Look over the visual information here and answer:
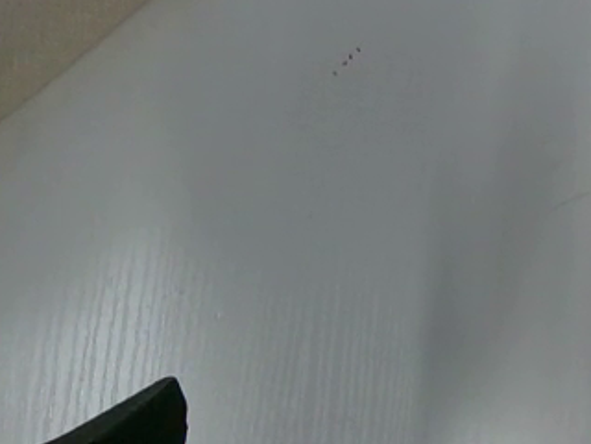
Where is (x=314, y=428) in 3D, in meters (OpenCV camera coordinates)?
(0.007, 0.076, 0.263)

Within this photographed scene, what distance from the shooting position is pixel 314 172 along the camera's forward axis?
26.9 cm

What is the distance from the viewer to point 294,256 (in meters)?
0.268

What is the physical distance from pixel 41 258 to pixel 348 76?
13.1cm

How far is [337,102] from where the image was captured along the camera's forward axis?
0.883ft

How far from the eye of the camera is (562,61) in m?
0.259

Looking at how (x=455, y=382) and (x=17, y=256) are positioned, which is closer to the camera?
(x=455, y=382)

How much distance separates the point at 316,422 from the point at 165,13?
0.159 meters

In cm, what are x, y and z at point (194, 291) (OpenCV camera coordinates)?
(-3.6, 2.6, 27.2)

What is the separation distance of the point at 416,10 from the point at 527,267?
0.102m

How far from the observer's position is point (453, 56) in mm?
265

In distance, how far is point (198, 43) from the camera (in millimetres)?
277

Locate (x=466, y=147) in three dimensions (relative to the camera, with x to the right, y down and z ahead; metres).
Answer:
(0.063, -0.027, 0.262)

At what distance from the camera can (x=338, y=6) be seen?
27.1 cm

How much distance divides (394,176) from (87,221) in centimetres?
11.4

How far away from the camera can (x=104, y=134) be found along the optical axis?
0.917 feet

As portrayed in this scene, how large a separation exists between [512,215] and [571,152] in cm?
3.2

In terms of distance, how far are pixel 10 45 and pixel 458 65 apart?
6.45 inches

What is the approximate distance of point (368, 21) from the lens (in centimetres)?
26.9
